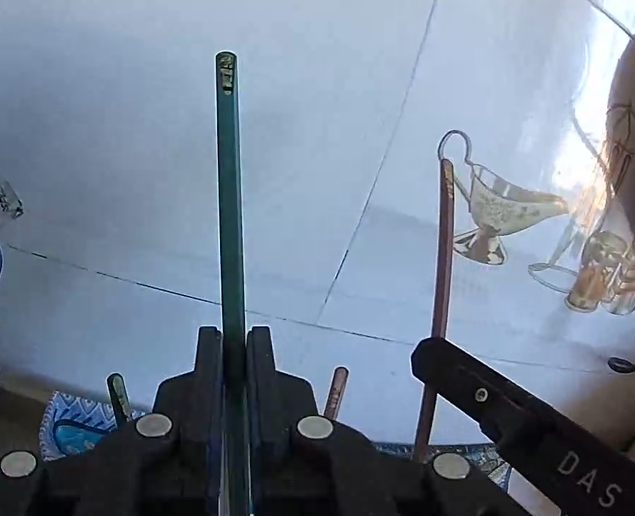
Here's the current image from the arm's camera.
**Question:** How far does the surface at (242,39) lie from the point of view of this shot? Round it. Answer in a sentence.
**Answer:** I'd say 22 cm.

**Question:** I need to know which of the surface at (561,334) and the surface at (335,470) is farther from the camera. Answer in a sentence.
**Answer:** That would be the surface at (561,334).

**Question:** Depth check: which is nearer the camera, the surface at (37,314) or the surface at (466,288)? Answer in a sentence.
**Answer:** The closer one is the surface at (37,314).

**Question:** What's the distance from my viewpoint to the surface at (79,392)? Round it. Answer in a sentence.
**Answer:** I'd estimate 31 cm.

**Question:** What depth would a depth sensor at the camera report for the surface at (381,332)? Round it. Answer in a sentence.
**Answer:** Its depth is about 33 cm.

